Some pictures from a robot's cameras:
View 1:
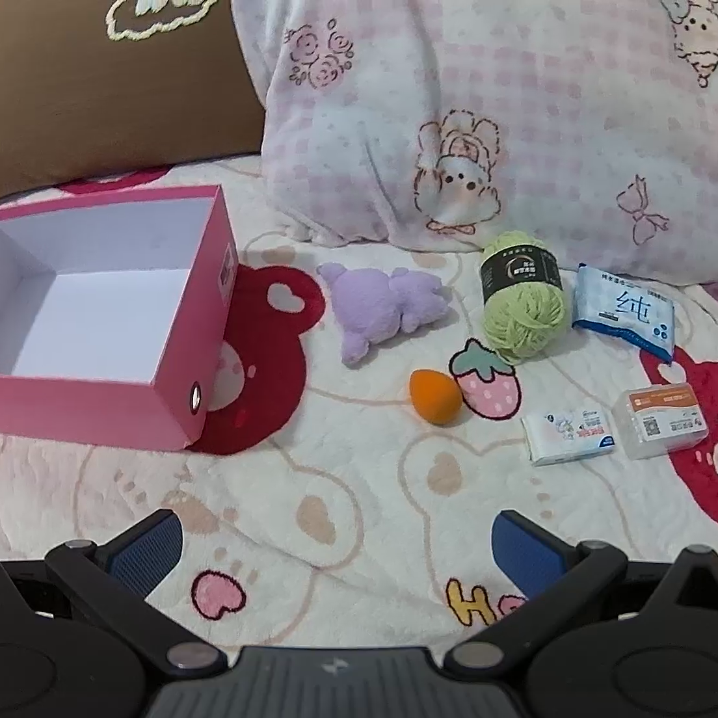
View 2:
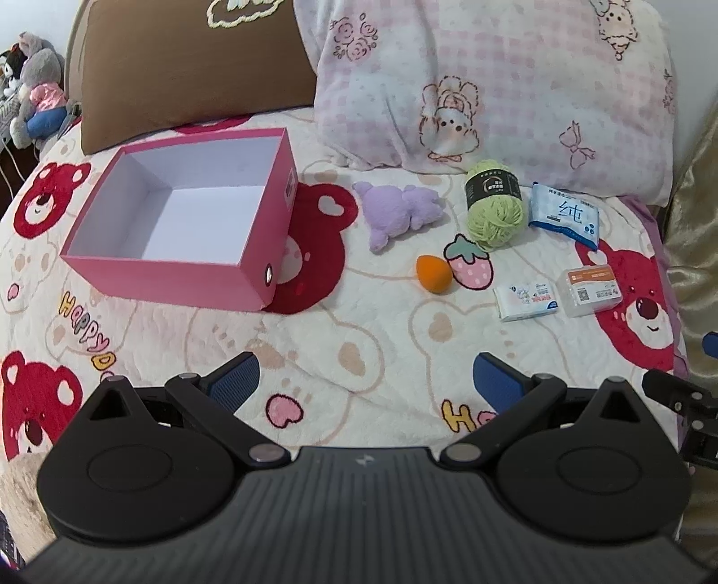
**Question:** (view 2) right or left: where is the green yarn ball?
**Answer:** right

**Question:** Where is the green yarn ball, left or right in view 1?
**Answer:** right

